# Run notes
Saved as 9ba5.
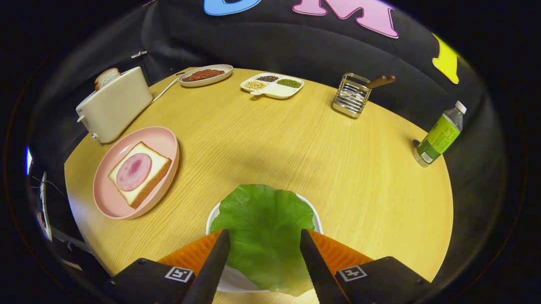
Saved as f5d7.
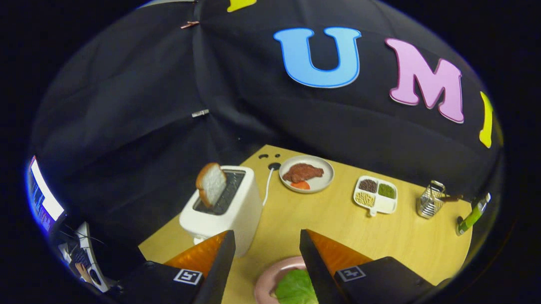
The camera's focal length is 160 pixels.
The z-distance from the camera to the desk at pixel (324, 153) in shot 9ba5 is 11 inches.
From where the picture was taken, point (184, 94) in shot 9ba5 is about 18 inches away.
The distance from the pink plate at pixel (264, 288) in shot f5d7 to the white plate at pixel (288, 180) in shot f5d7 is 16 inches.
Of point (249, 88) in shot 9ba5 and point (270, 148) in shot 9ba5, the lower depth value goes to point (270, 148) in shot 9ba5.
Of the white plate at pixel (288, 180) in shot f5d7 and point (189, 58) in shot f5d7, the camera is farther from point (189, 58) in shot f5d7.
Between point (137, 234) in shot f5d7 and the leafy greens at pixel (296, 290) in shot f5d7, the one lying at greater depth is point (137, 234) in shot f5d7.
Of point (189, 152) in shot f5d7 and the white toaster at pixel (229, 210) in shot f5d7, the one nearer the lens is the white toaster at pixel (229, 210) in shot f5d7.
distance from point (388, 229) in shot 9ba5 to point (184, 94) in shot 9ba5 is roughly 25 inches
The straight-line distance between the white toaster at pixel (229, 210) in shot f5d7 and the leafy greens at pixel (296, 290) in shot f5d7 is 10 inches.
